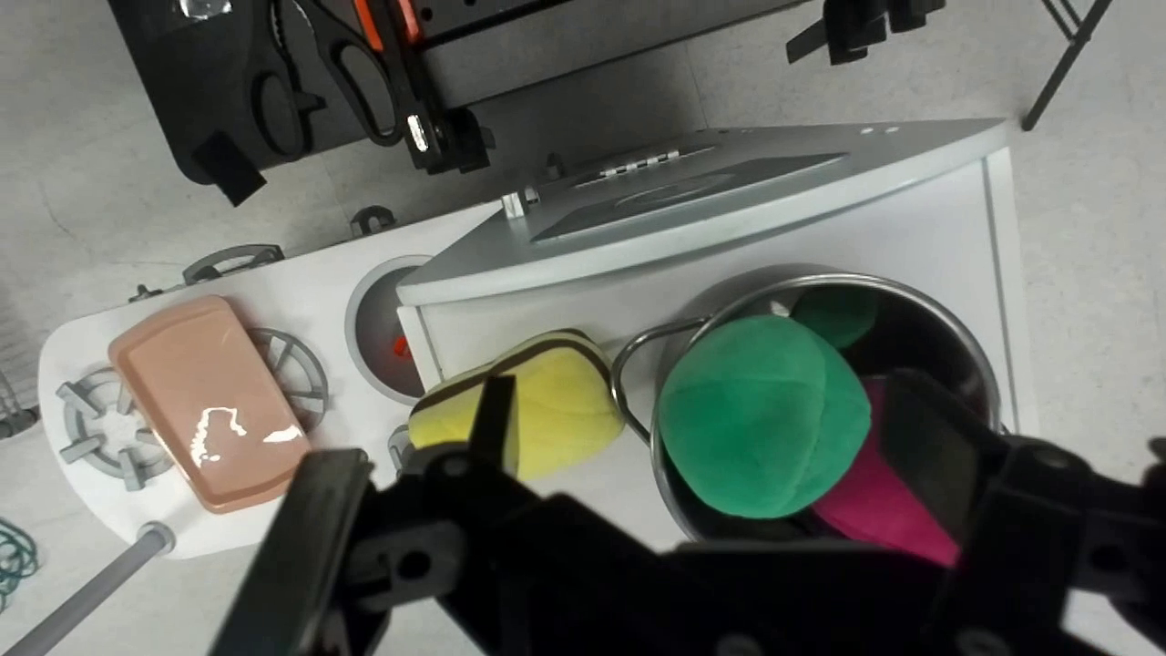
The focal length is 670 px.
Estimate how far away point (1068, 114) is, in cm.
95.6
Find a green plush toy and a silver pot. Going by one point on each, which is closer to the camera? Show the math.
Green plush toy: pixel (763, 415), depth ≈ 19.3 cm
Silver pot: pixel (860, 278), depth ≈ 22.1 cm
Compare the depths: 19.3 < 22.1
Answer: green plush toy
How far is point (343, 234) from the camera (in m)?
1.11
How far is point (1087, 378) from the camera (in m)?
1.04
